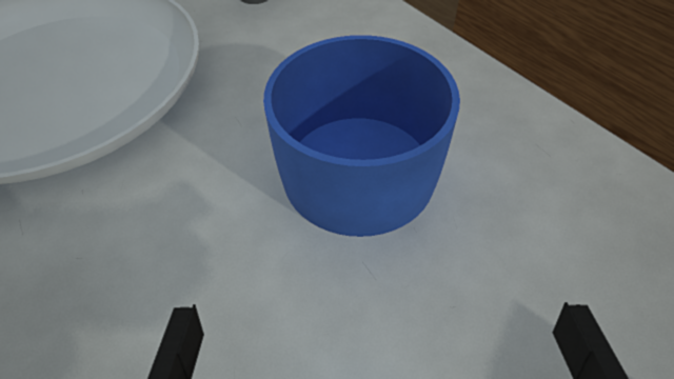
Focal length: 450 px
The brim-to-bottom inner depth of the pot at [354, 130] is 7 centimeters.
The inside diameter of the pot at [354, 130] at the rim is 10 centimeters.
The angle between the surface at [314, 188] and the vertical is 1°.
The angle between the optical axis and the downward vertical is 38°.
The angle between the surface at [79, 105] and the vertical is 90°.
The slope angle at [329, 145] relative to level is 0°.
